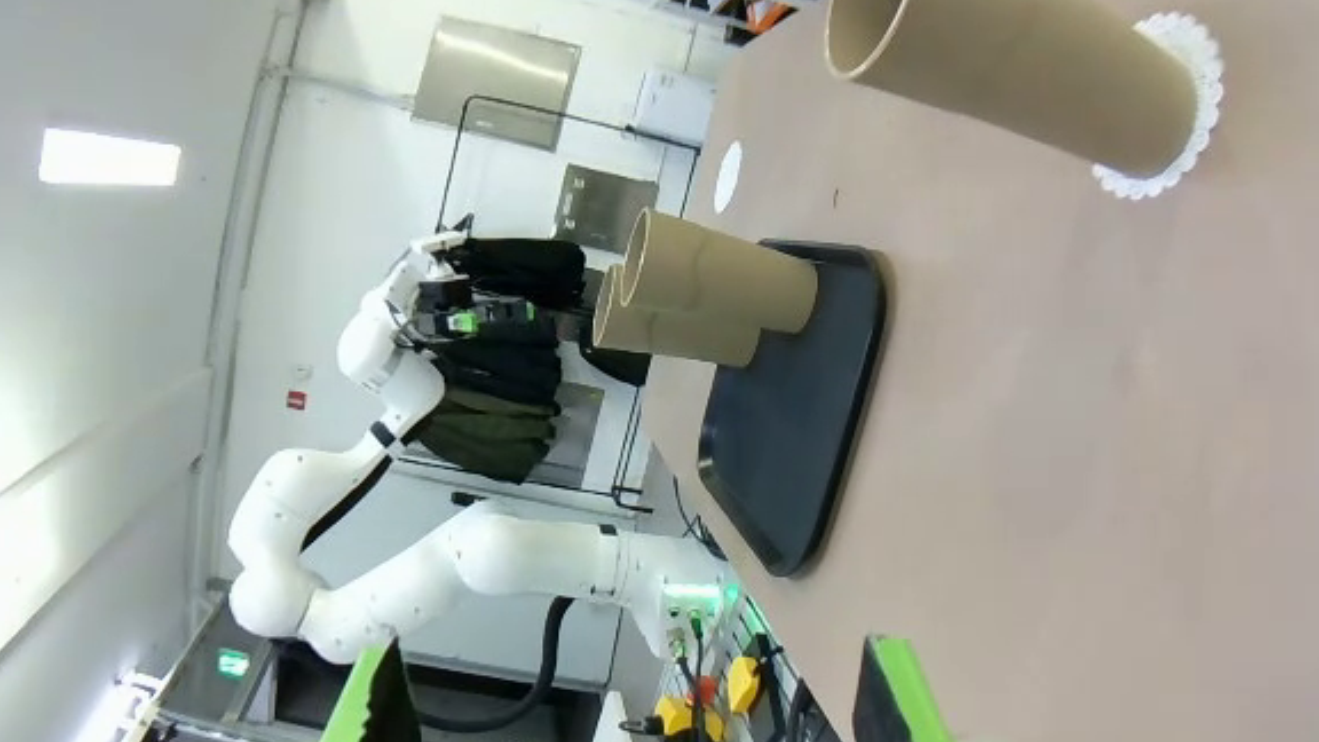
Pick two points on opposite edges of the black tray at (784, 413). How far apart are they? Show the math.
True size ≈ 26.6 cm
Edge pixels: (744, 538), (837, 245)
Size in the image = √((837 − 744)² + (538 − 245)²) = 307 px
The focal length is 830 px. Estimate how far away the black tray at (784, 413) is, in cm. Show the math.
Distance from the camera = focal length × true size / size in the image = 830 × 26.6 / 307 = 71.9 cm
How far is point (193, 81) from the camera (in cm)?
295.6
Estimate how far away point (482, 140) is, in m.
4.15
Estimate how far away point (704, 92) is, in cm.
409.4
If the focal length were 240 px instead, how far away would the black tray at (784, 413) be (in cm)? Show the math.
Distance from the camera = focal length × true size / size in the image = 240 × 26.6 / 307 = 20.8 cm
